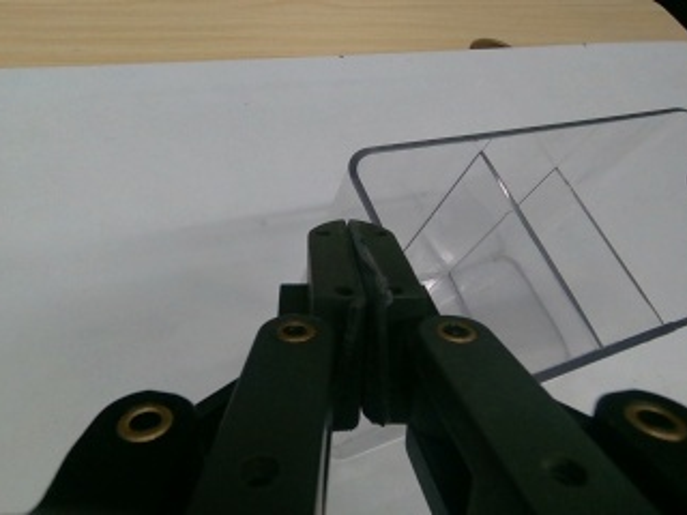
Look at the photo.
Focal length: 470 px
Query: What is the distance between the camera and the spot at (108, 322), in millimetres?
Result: Around 176 millimetres.
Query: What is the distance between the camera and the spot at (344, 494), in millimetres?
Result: Around 169 millimetres.
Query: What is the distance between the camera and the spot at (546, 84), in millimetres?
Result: Around 327 millimetres.
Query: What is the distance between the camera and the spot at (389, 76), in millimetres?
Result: Around 289 millimetres.
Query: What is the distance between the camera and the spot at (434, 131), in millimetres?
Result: Around 276 millimetres.
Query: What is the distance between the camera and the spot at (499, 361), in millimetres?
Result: Around 72 millimetres.
